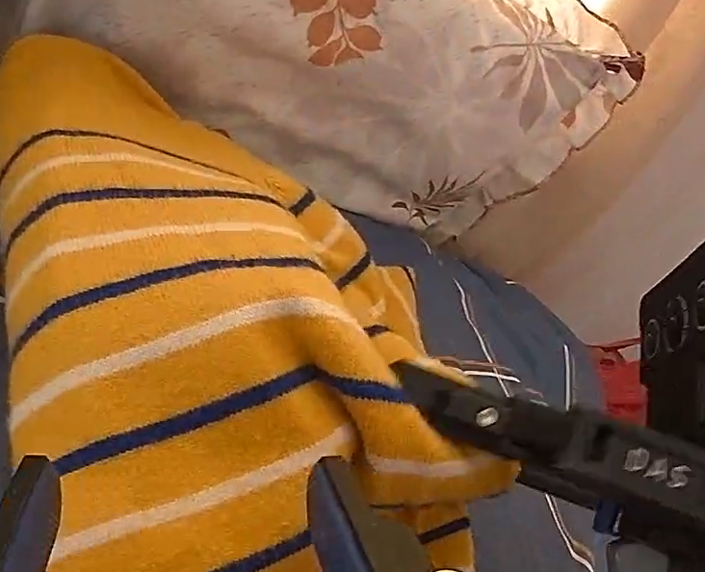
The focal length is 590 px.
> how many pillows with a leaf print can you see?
just one
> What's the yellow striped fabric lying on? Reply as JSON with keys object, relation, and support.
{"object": "yellow striped fabric", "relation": "on", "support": "blue bedding"}
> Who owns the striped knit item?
Can't tell who owns it from the photo.
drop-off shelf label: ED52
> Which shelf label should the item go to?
Shelf ED52
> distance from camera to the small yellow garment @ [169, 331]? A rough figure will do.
16 centimeters
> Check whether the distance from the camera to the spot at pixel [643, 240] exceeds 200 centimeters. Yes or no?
No
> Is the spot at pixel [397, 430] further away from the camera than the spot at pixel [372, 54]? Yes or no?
No
